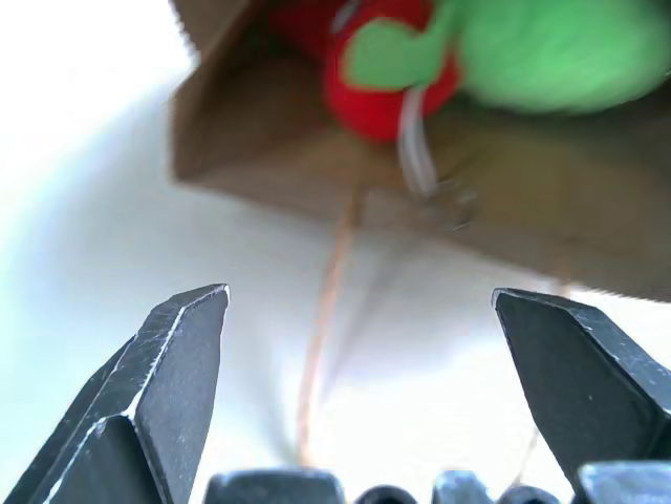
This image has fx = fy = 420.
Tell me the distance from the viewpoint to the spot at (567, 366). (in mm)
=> It's 75 mm away.
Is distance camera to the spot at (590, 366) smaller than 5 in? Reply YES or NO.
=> YES
